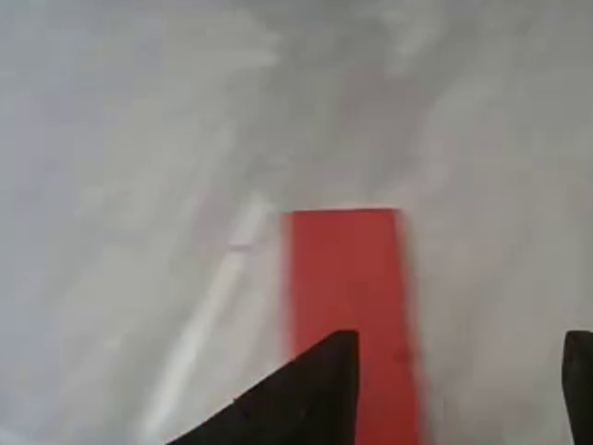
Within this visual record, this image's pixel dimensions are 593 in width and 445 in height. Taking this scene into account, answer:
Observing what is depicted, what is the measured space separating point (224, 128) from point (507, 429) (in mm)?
112

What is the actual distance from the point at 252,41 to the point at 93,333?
0.096m

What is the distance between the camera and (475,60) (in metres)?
0.186

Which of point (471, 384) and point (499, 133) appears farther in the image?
point (499, 133)

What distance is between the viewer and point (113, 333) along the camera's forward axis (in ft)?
0.501

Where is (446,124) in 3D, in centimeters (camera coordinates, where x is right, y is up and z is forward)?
(4.5, 2.9, 17.6)

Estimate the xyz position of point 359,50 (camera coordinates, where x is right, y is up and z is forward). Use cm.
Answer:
(2.0, 5.3, 18.7)

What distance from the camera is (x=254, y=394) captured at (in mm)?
81

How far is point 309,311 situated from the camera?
0.141 metres

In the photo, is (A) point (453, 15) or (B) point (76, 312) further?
(A) point (453, 15)

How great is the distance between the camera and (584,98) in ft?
0.589

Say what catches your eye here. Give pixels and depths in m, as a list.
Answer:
- red bar [350,279]: 0.143 m

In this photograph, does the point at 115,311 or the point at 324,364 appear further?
the point at 115,311

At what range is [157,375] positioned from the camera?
14.8 cm

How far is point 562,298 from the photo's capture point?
0.154m

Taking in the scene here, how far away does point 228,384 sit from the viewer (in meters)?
0.147

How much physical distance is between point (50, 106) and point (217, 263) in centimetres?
6.6

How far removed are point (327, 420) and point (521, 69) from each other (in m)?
0.144
